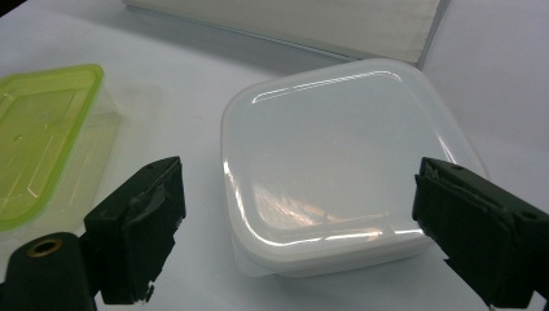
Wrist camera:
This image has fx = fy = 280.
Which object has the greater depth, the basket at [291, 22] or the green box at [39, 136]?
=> The basket, I'd say.
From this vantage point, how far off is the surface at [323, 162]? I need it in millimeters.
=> Looks like 147 mm.
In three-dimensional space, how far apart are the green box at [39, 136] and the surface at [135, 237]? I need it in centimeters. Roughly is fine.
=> roughly 22 cm
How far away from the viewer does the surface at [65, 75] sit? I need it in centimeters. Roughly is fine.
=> Roughly 25 cm.
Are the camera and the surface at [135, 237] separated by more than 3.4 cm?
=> Yep
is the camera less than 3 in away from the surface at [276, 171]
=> Nope
